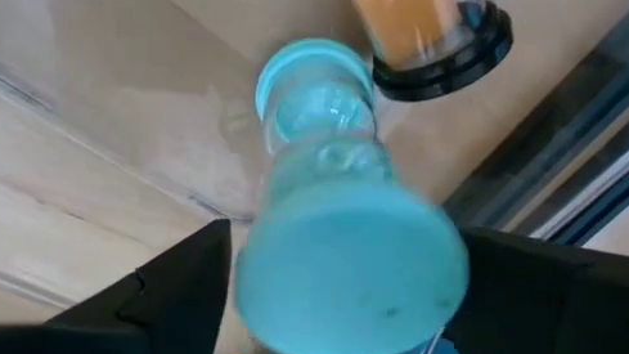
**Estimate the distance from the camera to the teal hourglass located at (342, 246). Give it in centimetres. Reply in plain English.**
The teal hourglass located at (342, 246) has a depth from the camera of 7.4 cm.

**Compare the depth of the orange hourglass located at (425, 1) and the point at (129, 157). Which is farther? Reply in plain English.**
From the camera's viewpoint, the farther of the orange hourglass located at (425, 1) and the point at (129, 157) is the point at (129, 157).

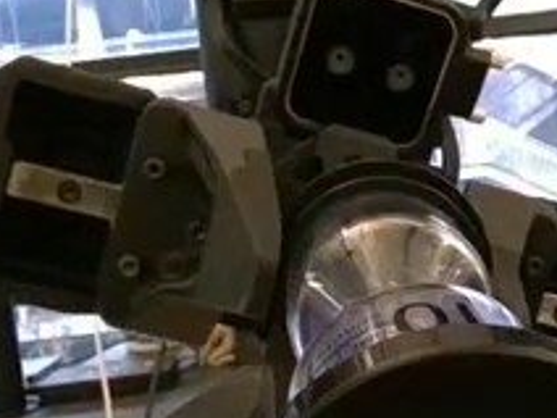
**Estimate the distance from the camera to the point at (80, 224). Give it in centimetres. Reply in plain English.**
The point at (80, 224) has a depth from the camera of 22.5 cm.

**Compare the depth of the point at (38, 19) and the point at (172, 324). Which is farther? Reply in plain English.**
From the camera's viewpoint, the farther of the point at (38, 19) and the point at (172, 324) is the point at (38, 19).

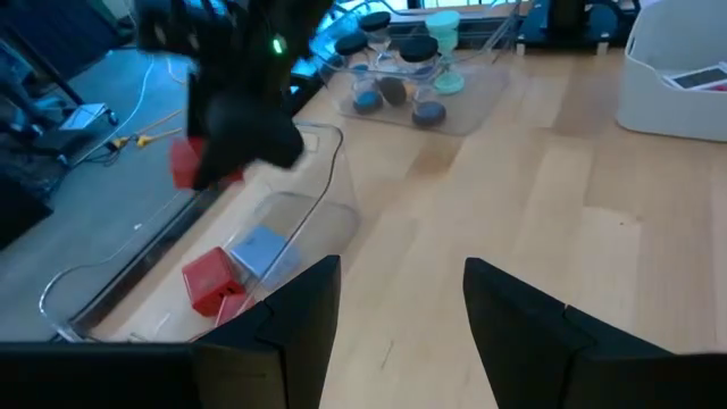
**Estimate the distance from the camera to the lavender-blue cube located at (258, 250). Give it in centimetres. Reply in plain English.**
The lavender-blue cube located at (258, 250) has a depth from the camera of 38.0 cm.

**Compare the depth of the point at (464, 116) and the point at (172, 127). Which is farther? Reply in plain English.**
From the camera's viewpoint, the farther of the point at (464, 116) and the point at (172, 127) is the point at (172, 127).

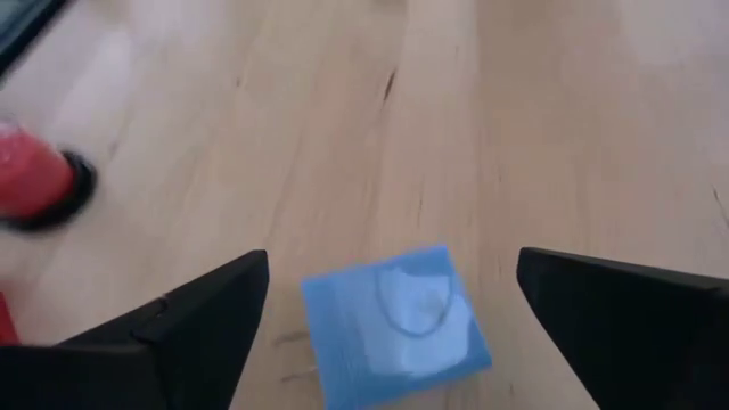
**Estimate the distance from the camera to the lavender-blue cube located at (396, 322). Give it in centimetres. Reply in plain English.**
The lavender-blue cube located at (396, 322) has a depth from the camera of 12.3 cm.

